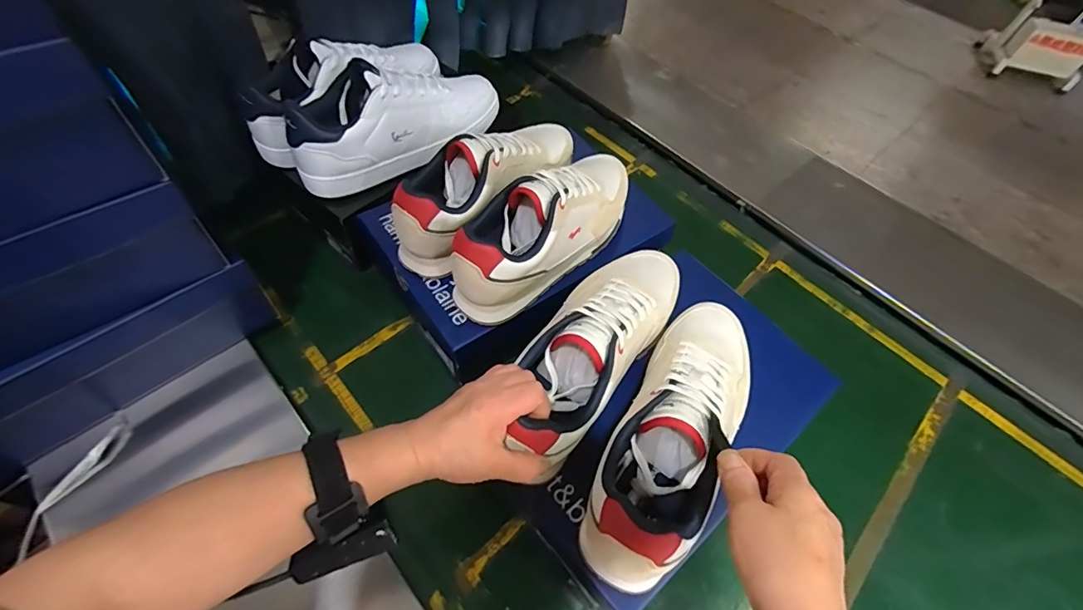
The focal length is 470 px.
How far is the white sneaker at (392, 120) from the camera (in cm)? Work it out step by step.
Edge pixels: (295, 168), (492, 83)
Physical span across the line of sight ≈ 28.8 cm
Apparent span = √((492 - 295)² + (168 - 83)²) = 215 px
Depth = focal length × physical span / apparent span = 470 × 28.8 / 215 = 63.0 cm
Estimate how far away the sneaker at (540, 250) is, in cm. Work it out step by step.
Edge pixels: (453, 298), (624, 166)
Physical span across the line of sight ≈ 25.0 cm
Apparent span = √((624 - 453)² + (298 - 166)²) = 216 px
Depth = focal length × physical span / apparent span = 470 × 25.0 / 216 = 54.4 cm
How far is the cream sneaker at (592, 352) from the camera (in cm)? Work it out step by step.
Edge pixels: (659, 252), (511, 450)
Physical span across the line of sight ≈ 23.9 cm
Apparent span = √((659 - 511)² + (450 - 252)²) = 247 px
Depth = focal length × physical span / apparent span = 470 × 23.9 / 247 = 45.5 cm
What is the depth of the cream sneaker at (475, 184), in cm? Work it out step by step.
Edge pixels: (404, 265), (559, 124)
Physical span across the line of sight ≈ 25.7 cm
Apparent span = √((559 - 404)² + (265 - 124)²) = 210 px
Depth = focal length × physical span / apparent span = 470 × 25.7 / 210 = 57.5 cm
